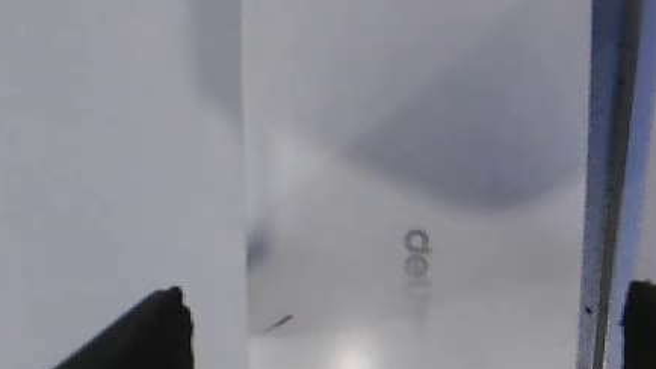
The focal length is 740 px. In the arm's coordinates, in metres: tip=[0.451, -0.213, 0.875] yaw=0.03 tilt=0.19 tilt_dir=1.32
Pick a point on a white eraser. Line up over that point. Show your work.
White eraser: at (417, 145)
Going straight down, the gripper lands at: (397, 292)
Offset right in the picture ≈ 0.004 m
Offset up in the picture ≈ 0.027 m
Picture right, in the arm's axes = (cos(yaw), sin(yaw)) = (cos(0.03), sin(0.03)) = (1.000, 0.030)
Picture up, in the arm's axes = (-sin(yaw), cos(yaw)) = (-0.030, 1.000)
Move = offset right × picture right + offset up × picture up = 0.004 × (1.000, 0.030) + 0.027 × (-0.030, 1.000) = (0.003, 0.027) m
Goal = tip + move = (0.451, -0.213) + (0.003, 0.027) = (0.454, -0.186) m
Length of the move = √(0.003² + 0.027²) = 0.027 m
Lined up already (within 0.02 m)? 0.027 ≥ 0.02, so no
